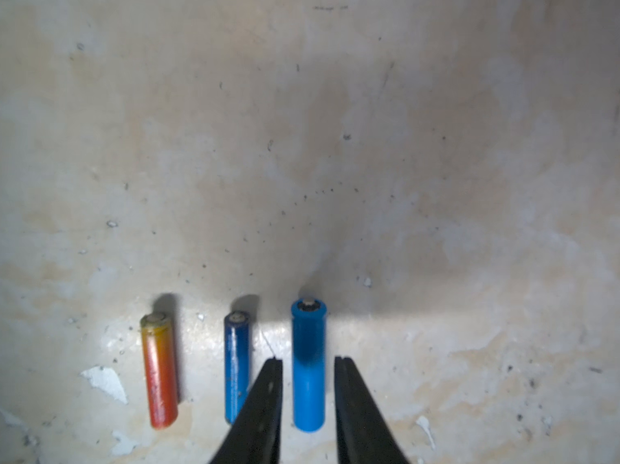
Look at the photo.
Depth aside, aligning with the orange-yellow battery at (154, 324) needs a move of 5 centimetres left and 1 centimetre up.
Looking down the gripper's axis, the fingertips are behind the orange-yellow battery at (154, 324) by 1 centimetre.
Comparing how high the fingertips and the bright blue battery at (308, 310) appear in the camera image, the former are lower.
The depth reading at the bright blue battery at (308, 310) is 10 centimetres.
